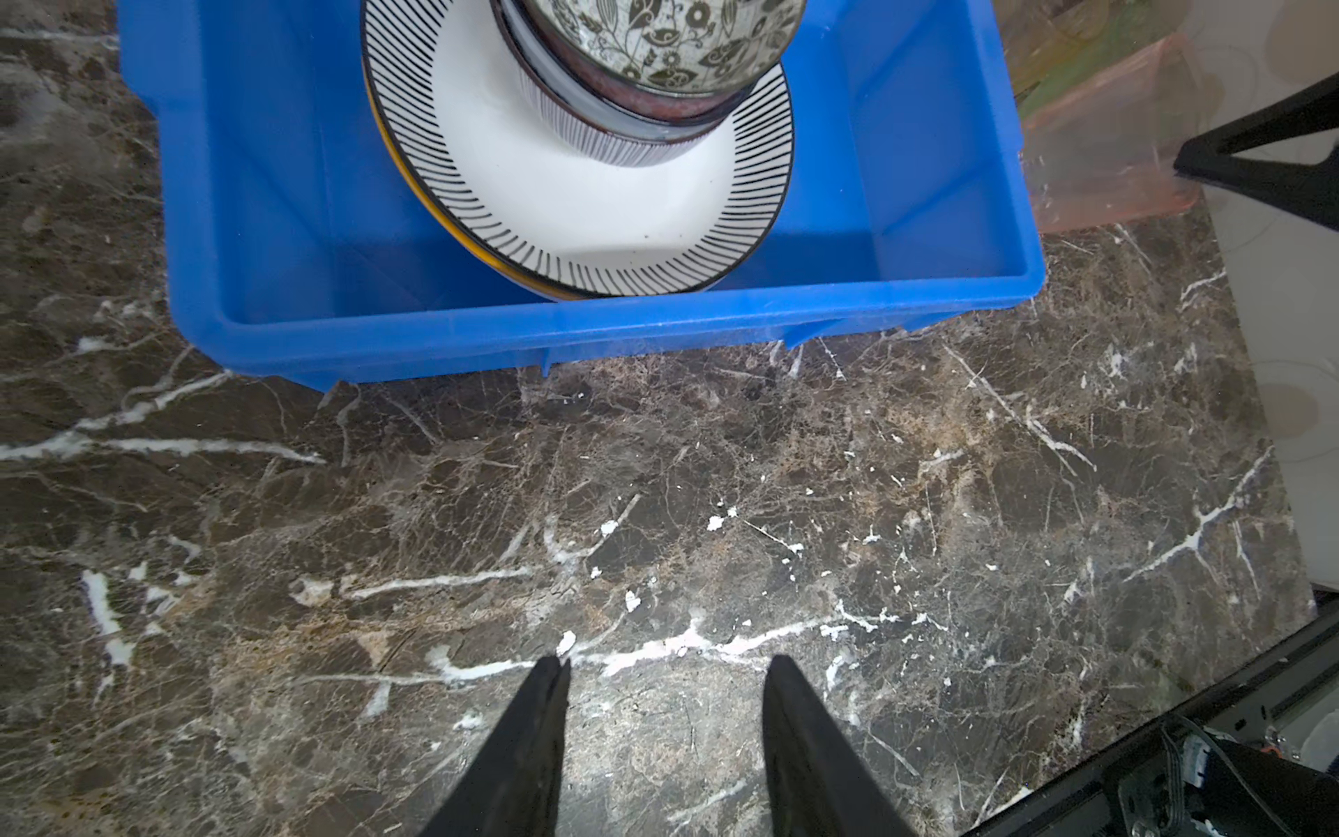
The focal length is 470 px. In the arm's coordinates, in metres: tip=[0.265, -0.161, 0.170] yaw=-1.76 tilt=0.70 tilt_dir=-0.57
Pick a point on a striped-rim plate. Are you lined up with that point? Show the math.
Striped-rim plate: pixel (754, 203)
Where the gripper would land if lowered straight down: (566, 577)
Gap right in the image ≈ 0.087 m
Gap up in the image ≈ 0.183 m
Image right, in the arm's axes = (cos(yaw), sin(yaw)) = (cos(-1.76), sin(-1.76)) = (-0.188, -0.982)
Image up, in the arm's axes = (-sin(yaw), cos(yaw)) = (0.982, -0.188)
Move = gap right × image right + gap up × image up = 0.087 × (-0.188, -0.982) + 0.183 × (0.982, -0.188) = (0.163, -0.120) m
Goal = tip + move = (0.265, -0.161) + (0.163, -0.120) = (0.428, -0.281) m
Length of the move = √(0.163² + (-0.120)²) = 0.202 m
Lined up (within 0.02 m)? 0.202 ≥ 0.02, so no
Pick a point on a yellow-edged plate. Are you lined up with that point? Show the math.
Yellow-edged plate: pixel (443, 217)
Where the gripper would land if lowered straight down: (566, 577)
Gap right in the image ≈ -0.062 m
Gap up in the image ≈ 0.147 m
Image right, in the arm's axes = (cos(yaw), sin(yaw)) = (cos(-1.76), sin(-1.76)) = (-0.188, -0.982)
Image up, in the arm's axes = (-sin(yaw), cos(yaw)) = (0.982, -0.188)
Move = gap right × image right + gap up × image up = -0.062 × (-0.188, -0.982) + 0.147 × (0.982, -0.188) = (0.156, 0.033) m
Goal = tip + move = (0.265, -0.161) + (0.156, 0.033) = (0.421, -0.128) m
Length of the move = √(0.156² + 0.033²) = 0.159 m
Lined up (within 0.02 m)? 0.159 ≥ 0.02, so no
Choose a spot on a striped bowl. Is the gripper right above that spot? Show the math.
Striped bowl: pixel (558, 126)
Where the gripper would land if lowered straight down: (566, 577)
Gap right in the image ≈ -0.017 m
Gap up in the image ≈ 0.180 m
Image right, in the arm's axes = (cos(yaw), sin(yaw)) = (cos(-1.76), sin(-1.76)) = (-0.188, -0.982)
Image up, in the arm's axes = (-sin(yaw), cos(yaw)) = (0.982, -0.188)
Move = gap right × image right + gap up × image up = -0.017 × (-0.188, -0.982) + 0.180 × (0.982, -0.188) = (0.180, -0.017) m
Goal = tip + move = (0.265, -0.161) + (0.180, -0.017) = (0.445, -0.178) m
Length of the move = √(0.180² + (-0.017)²) = 0.181 m
Lined up (within 0.02 m)? 0.181 ≥ 0.02, so no
